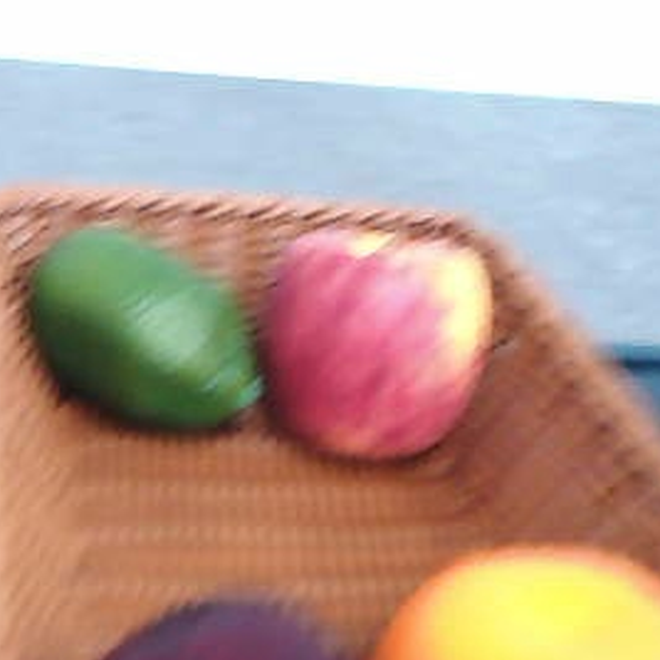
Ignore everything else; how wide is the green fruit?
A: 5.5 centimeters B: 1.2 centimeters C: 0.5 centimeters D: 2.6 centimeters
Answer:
A: 5.5 centimeters
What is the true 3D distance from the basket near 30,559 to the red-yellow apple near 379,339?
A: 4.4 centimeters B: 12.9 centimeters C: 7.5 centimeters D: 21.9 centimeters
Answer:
B: 12.9 centimeters
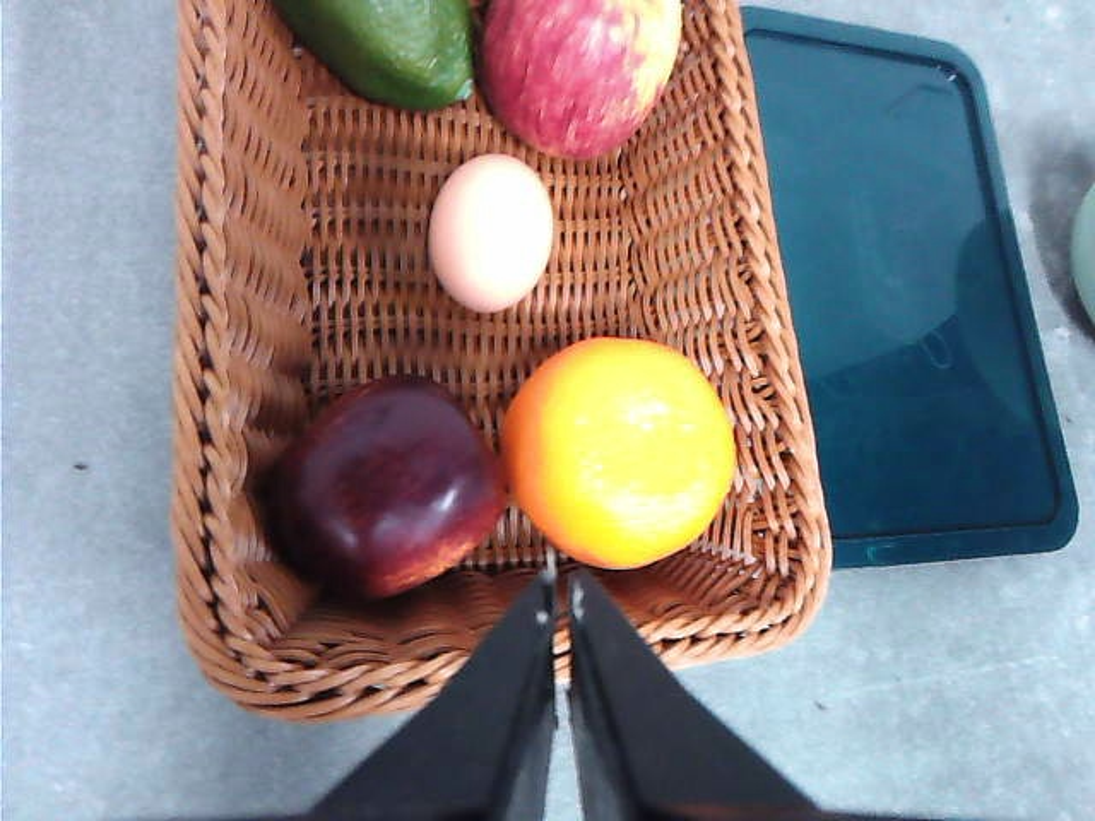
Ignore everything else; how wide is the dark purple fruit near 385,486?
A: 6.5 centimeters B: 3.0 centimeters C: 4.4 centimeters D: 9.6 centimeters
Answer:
A: 6.5 centimeters
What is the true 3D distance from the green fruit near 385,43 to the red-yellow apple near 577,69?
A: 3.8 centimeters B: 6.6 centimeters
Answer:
B: 6.6 centimeters
